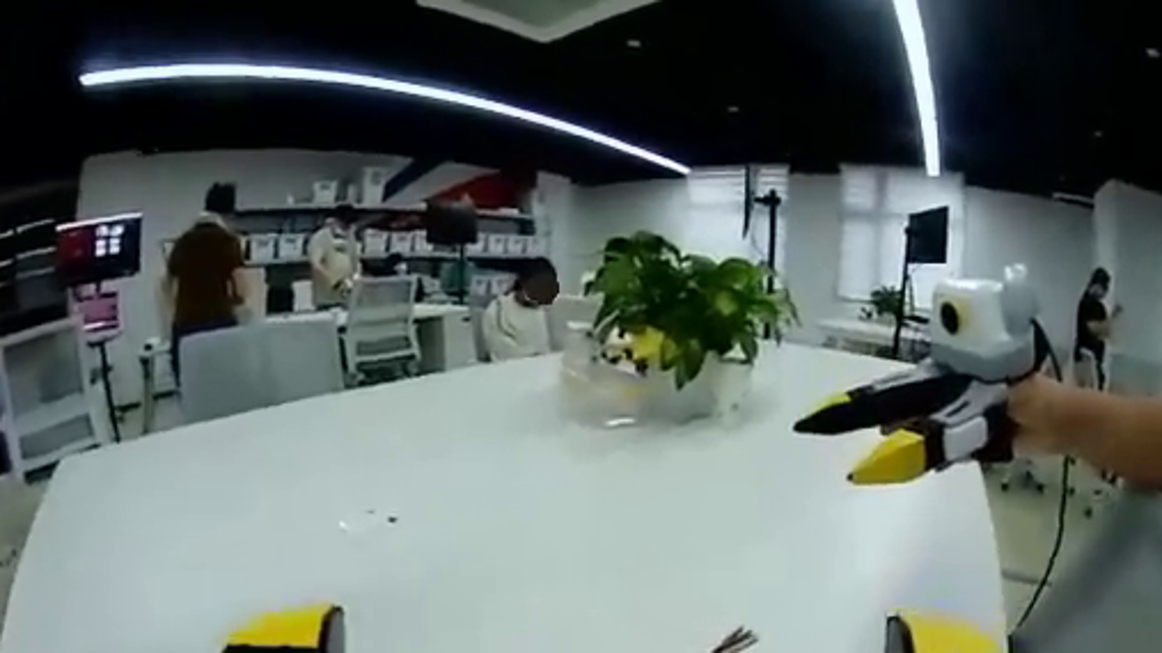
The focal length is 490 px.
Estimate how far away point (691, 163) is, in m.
5.49
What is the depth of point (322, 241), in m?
3.36
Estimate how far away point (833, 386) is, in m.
1.20
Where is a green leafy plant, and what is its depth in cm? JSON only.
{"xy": [684, 305], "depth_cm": 78.8}
